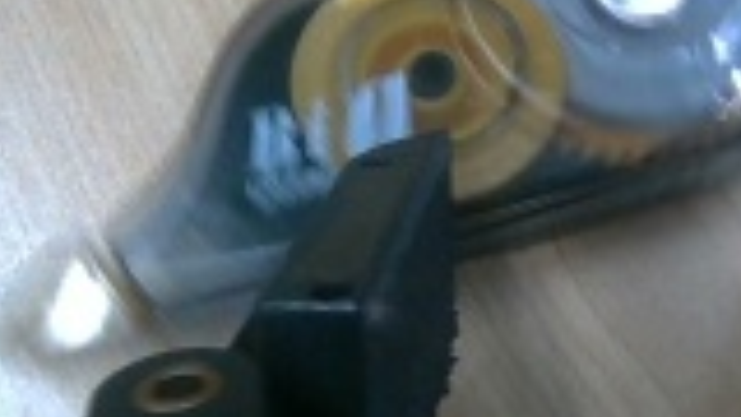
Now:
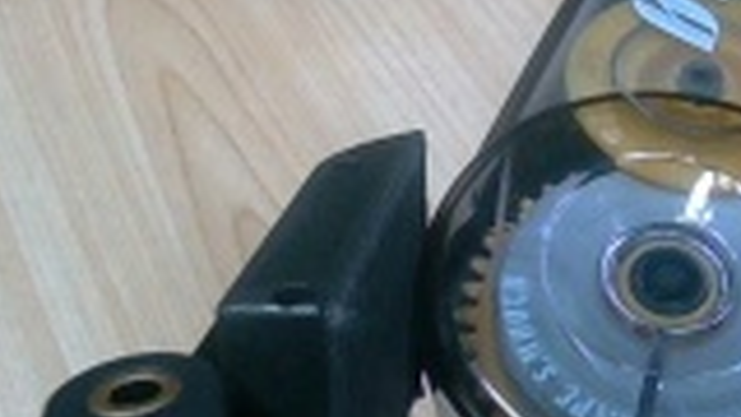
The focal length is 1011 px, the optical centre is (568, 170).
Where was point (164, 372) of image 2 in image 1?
on the gripper
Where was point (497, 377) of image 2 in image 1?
moved
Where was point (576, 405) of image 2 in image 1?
moved
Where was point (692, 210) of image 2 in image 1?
moved
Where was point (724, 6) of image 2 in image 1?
moved
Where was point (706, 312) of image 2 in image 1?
moved
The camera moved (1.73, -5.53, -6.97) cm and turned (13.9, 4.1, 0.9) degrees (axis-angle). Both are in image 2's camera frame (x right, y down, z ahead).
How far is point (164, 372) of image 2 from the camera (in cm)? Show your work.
In image 1: it moves with the camera, so can't triangulate
Depth ≈ 6.8 cm
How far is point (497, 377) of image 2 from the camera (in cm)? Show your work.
In image 1: it moved, so can't triangulate
Depth ≈ 8.8 cm
